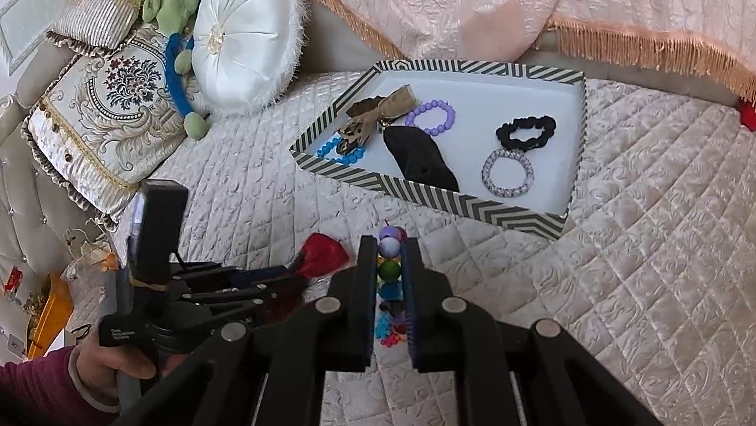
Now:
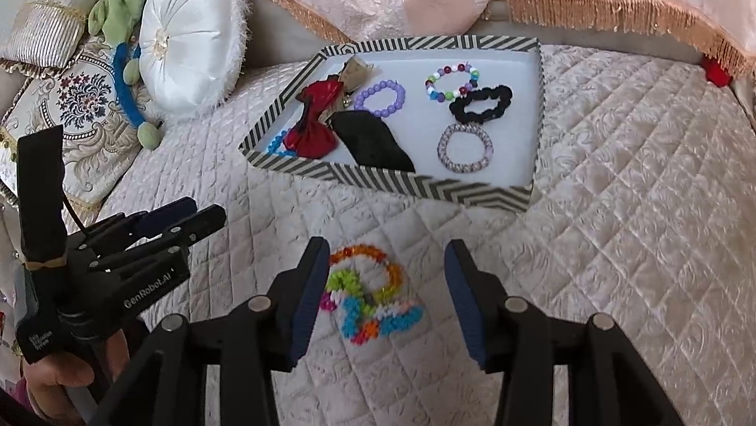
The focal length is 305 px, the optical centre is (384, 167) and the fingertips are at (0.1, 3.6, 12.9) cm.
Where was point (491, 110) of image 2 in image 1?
[535, 139]
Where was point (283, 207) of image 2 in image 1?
[328, 210]
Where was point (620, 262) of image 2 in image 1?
[639, 294]
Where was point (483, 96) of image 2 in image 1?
[528, 125]
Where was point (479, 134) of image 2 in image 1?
[522, 161]
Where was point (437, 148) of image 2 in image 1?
[481, 170]
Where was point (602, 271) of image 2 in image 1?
[621, 301]
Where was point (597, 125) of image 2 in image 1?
[632, 162]
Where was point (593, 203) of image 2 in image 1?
[621, 236]
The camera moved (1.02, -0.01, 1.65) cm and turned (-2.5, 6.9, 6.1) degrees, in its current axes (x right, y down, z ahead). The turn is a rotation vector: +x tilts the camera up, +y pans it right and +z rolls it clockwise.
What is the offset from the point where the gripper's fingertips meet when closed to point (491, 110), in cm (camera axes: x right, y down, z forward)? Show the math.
In image 1: (535, 139)
Lens distortion: small
Without the rotation = (535, 139) rotated by (2.5, -6.9, -6.1) degrees = (488, 114)
Disparity in y = 114 − 110 = 4 px, too small to triangulate
Estimated depth ≈ 29.5 cm
Right of the camera ≈ 11.0 cm
Down from the camera ≈ -5.8 cm
Offset = (right, down, depth) − fingertips = (11.0, -5.8, 29.5) − (0.1, 3.6, 12.9) = (10.9, -9.4, 16.6) cm
If I closed now, would that point be between the fingertips? no
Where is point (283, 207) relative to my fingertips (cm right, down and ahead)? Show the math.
In image 1: (328, 210)
Lens distortion: too large to triangulate
Estimated depth ≈ 31.2 cm
Right of the camera ≈ -10.8 cm
Down from the camera ≈ 4.3 cm
Offset = (right, down, depth) − fingertips = (-10.8, 4.3, 31.2) − (0.1, 3.6, 12.9) = (-10.9, 0.7, 18.3) cm
If I closed now, would that point be between the fingertips? no
